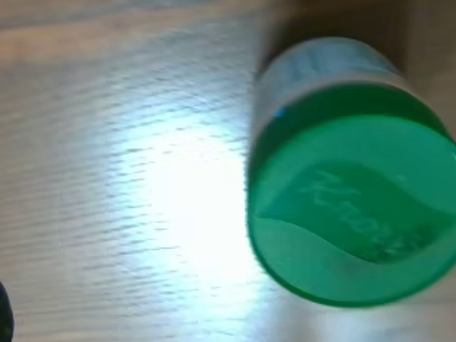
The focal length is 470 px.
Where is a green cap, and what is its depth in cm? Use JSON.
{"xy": [366, 194], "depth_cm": 12.9}
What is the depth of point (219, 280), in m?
0.253
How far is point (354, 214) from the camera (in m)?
0.131
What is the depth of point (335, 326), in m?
0.263
